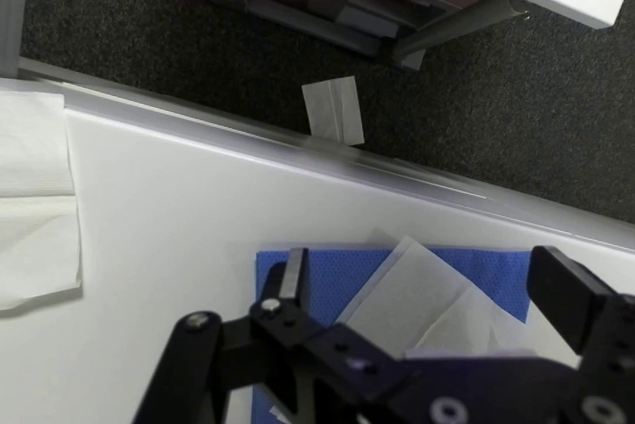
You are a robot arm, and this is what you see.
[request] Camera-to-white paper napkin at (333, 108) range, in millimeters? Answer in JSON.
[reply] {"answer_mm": 1184}
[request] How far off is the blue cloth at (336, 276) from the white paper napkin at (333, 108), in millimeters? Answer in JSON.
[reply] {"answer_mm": 926}
